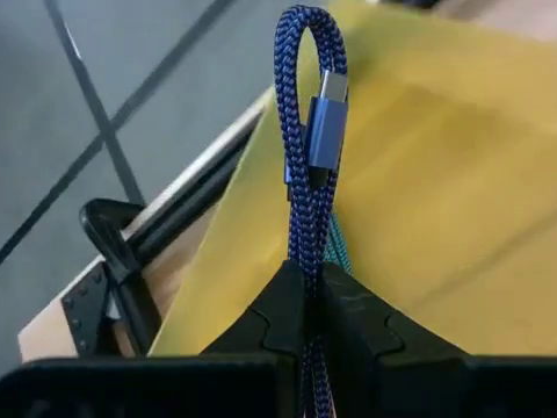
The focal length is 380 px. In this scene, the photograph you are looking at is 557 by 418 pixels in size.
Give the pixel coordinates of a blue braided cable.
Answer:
(302, 174)

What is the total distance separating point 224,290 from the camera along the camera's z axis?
0.843 feet

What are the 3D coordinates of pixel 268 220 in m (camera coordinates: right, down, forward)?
(-0.007, 0.007, 0.253)

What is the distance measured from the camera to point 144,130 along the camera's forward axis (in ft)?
5.173

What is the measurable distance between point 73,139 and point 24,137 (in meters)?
0.437

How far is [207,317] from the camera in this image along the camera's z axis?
10.12 inches

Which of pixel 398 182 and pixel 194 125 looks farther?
pixel 194 125

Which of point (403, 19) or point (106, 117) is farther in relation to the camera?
point (106, 117)

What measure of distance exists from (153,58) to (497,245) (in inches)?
66.60

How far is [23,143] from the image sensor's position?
6.561 feet

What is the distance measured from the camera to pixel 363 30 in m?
0.193

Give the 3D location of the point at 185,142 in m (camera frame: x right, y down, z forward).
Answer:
(-0.364, -0.259, 1.460)

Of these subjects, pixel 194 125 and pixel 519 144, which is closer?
pixel 519 144

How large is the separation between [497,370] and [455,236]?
7.56 inches

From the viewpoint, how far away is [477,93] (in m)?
0.199

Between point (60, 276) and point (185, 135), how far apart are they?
0.917 meters

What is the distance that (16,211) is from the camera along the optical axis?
1951 millimetres

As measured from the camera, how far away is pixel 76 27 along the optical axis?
6.260ft
